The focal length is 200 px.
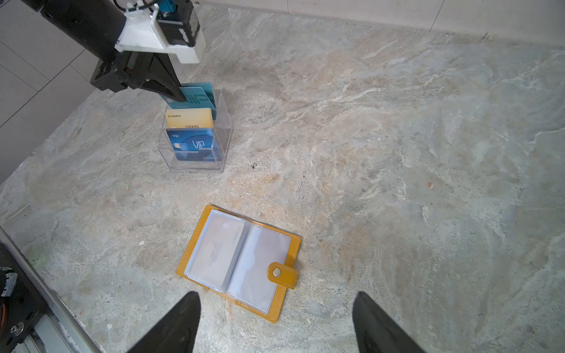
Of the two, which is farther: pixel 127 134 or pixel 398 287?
pixel 127 134

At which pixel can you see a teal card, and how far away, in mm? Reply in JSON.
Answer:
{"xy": [196, 97], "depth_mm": 340}

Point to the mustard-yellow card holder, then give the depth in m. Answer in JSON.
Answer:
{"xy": [239, 262], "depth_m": 0.279}

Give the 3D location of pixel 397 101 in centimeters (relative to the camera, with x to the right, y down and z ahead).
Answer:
(21.5, -14.3, 34.2)

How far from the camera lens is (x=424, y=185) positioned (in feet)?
0.920

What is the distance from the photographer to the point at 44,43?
0.477 m

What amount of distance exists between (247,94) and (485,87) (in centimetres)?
41.1

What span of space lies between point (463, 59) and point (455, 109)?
0.359 ft

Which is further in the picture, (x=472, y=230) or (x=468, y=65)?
(x=468, y=65)

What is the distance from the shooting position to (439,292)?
0.232 m

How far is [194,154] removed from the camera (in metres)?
0.355

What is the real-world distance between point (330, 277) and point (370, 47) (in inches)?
16.64

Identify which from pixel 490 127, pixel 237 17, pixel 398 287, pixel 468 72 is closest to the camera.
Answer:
pixel 398 287

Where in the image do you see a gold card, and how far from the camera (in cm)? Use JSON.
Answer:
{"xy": [189, 118], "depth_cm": 33.7}

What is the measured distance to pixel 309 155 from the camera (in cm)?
33.3

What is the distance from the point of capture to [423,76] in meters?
0.352

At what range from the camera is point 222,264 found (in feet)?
0.914

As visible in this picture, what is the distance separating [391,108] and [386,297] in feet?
0.914

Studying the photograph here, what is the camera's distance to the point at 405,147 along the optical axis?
0.307 metres

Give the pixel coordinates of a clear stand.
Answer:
(225, 134)

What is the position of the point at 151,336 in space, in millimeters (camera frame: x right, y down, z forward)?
(-41, 47, 68)

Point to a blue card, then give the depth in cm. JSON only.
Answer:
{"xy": [190, 141], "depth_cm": 34.0}
